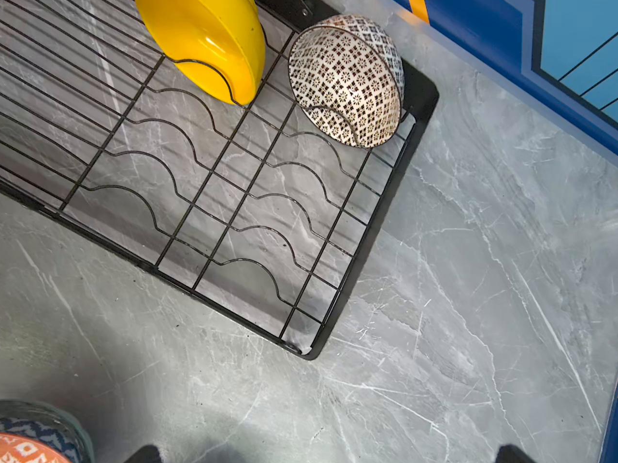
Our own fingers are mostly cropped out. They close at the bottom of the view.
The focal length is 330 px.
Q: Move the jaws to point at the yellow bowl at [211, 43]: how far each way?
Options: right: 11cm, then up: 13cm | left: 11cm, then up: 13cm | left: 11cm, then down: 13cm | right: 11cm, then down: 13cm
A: left: 11cm, then up: 13cm
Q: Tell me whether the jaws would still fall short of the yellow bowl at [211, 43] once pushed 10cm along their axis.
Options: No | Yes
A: Yes
